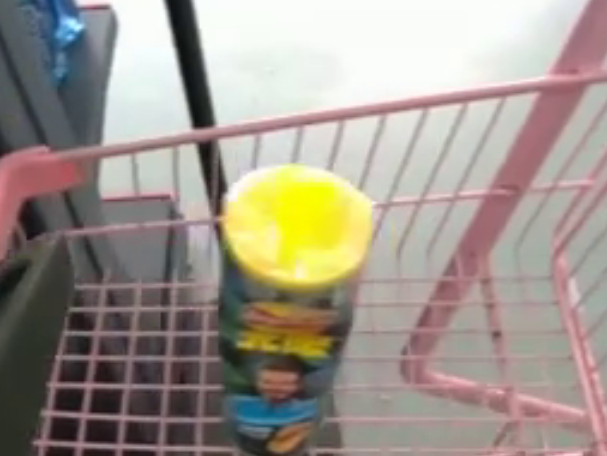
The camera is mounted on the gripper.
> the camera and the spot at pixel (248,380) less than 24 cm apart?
Nope
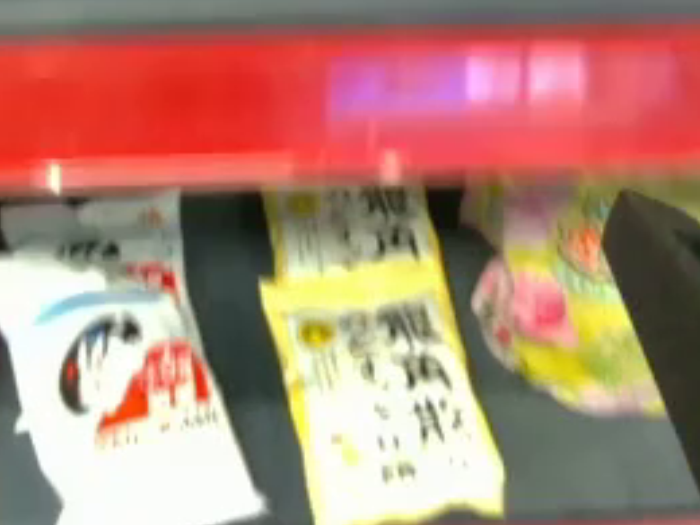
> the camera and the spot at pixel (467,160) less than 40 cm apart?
Yep
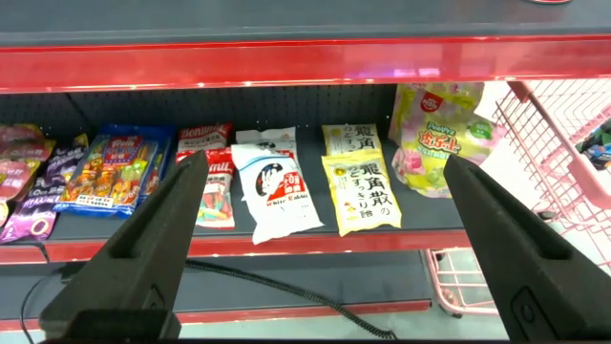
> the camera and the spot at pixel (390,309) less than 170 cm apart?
Yep
